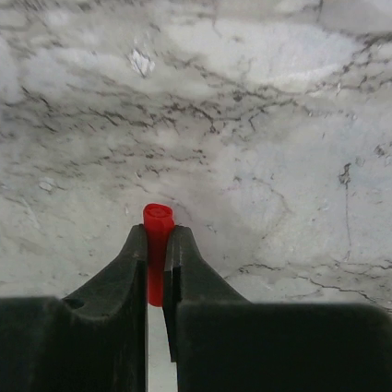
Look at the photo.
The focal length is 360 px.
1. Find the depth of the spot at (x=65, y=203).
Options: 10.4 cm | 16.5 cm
16.5 cm
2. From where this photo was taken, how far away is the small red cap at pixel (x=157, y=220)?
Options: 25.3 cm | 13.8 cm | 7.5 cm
13.8 cm
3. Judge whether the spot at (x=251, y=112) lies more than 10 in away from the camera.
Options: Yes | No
No
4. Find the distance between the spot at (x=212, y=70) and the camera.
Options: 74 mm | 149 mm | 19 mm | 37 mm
149 mm
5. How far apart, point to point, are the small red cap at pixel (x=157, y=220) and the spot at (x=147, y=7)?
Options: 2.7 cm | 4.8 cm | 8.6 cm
8.6 cm
